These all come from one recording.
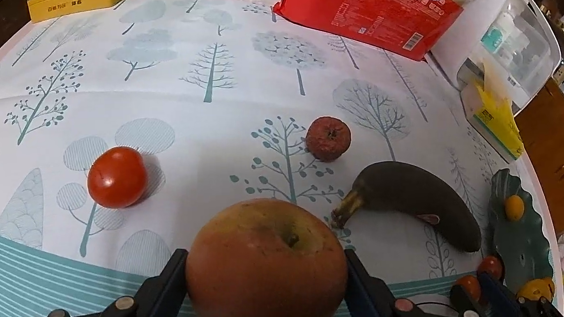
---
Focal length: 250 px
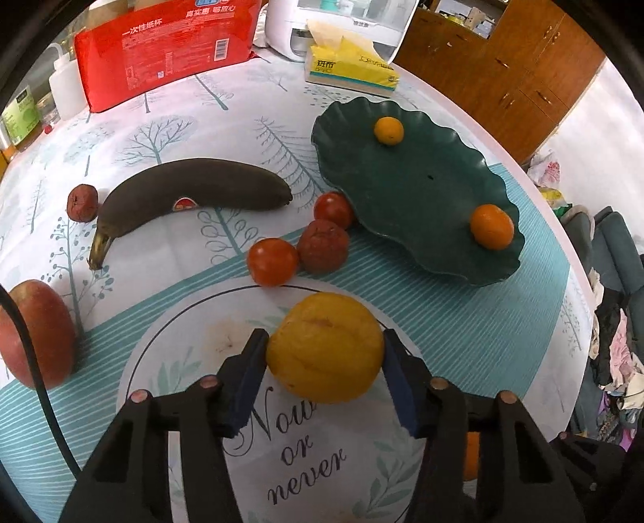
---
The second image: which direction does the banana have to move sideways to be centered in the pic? right
